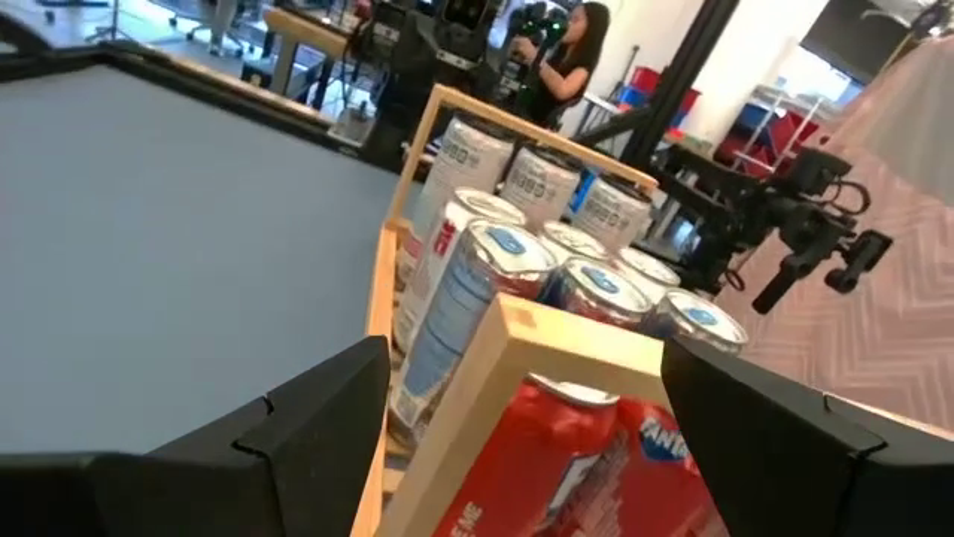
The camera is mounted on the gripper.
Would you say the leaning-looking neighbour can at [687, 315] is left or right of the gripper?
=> right
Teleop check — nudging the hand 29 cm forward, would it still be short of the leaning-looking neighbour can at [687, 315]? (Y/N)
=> N.
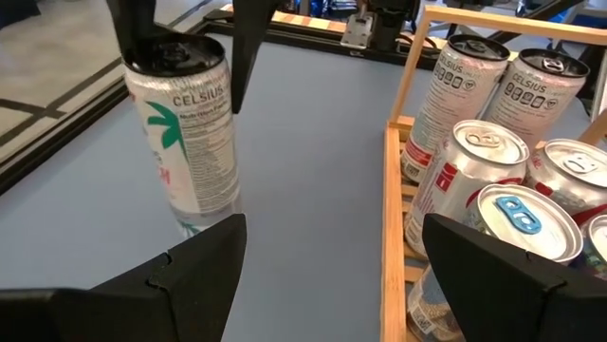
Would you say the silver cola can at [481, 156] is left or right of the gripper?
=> right
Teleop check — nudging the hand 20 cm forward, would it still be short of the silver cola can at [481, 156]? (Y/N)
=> N.
